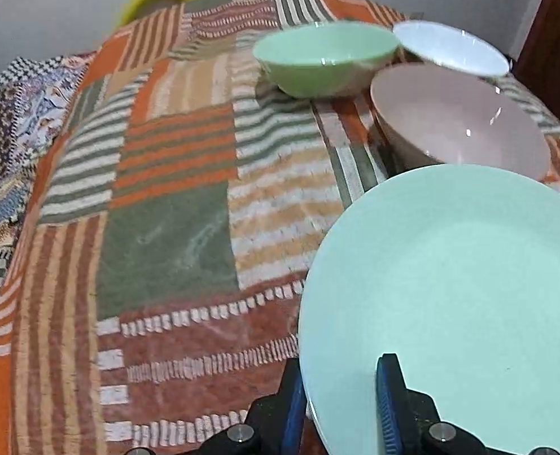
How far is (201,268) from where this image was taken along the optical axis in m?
0.235

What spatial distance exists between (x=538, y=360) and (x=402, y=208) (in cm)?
9.2

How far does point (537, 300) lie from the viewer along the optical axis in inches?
4.96

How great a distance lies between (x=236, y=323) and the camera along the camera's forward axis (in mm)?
212

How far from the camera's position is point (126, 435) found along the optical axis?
175 millimetres

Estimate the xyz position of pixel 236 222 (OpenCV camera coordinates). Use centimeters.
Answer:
(-3.1, -0.4, 25.2)

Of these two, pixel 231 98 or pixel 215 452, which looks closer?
pixel 215 452

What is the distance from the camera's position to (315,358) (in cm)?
10.7

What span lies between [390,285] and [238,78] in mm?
321

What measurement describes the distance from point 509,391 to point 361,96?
0.953 feet

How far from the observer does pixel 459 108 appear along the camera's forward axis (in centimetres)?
28.2

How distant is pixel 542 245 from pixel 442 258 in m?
0.061

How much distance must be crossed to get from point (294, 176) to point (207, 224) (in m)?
0.073

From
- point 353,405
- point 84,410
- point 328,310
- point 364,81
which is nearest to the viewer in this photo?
point 353,405

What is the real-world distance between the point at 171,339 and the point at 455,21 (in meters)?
2.161

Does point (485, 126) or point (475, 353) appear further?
point (485, 126)

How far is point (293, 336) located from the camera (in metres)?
0.199

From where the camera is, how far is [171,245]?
248mm

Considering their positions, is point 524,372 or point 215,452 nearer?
point 215,452

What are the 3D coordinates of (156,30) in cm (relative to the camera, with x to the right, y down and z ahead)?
(-28.2, -42.6, 63.0)

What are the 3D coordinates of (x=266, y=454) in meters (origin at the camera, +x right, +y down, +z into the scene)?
(-0.005, 0.051, 0.068)

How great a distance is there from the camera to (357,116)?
305 millimetres

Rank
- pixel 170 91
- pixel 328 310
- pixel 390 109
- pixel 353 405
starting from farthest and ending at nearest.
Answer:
pixel 170 91 → pixel 390 109 → pixel 328 310 → pixel 353 405
